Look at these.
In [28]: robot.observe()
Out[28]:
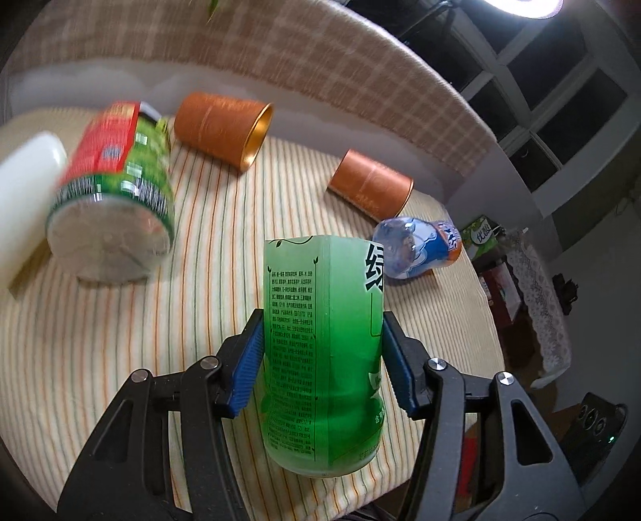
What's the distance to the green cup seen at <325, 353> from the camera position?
It's roughly 91 millimeters from the lens.
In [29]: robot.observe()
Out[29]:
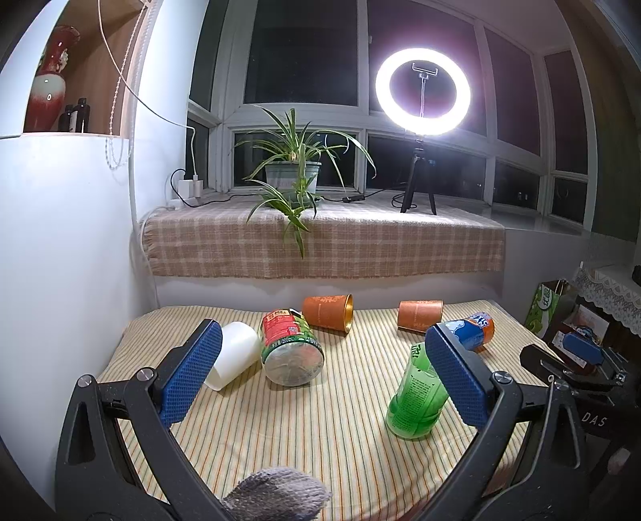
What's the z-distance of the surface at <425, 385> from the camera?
Close to 199 millimeters.
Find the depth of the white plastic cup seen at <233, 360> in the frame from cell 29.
Estimated at 292 millimeters.
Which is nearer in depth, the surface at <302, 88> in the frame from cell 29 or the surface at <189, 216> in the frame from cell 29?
The surface at <189, 216> in the frame from cell 29 is closer to the camera.
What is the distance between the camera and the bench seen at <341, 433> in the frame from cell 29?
The bench seen at <341, 433> in the frame from cell 29 sits about 241 millimeters away.
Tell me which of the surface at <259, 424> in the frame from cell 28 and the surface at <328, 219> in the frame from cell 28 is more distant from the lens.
That's the surface at <328, 219> in the frame from cell 28.
